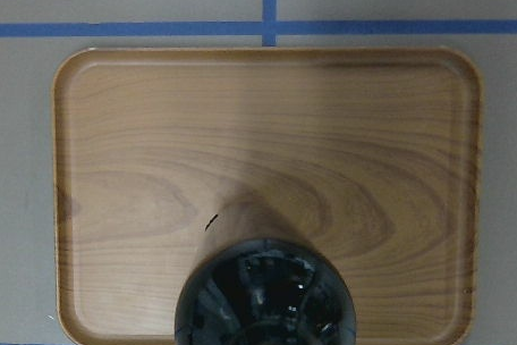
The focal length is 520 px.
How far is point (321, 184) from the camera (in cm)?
38.8
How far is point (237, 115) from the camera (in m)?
0.385
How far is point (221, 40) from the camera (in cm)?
38.3
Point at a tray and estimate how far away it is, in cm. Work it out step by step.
Pixel: (356, 141)
Edge pixels: (56, 202), (476, 202)
Size in the image = 476 − 56 = 420 px
Actual size ≈ 31.3 cm
Distance from the camera = focal length × actual size ÷ size in the image = 520 × 31.3 ÷ 420 = 38.8 cm
